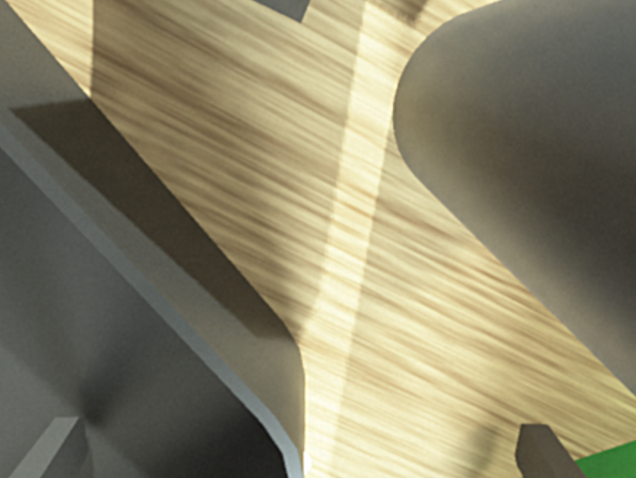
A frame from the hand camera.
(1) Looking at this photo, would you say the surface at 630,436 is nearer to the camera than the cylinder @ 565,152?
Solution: No.
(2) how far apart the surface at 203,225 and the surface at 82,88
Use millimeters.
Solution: Roughly 36 mm.
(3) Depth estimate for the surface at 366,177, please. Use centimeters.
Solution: Roughly 10.1 cm.
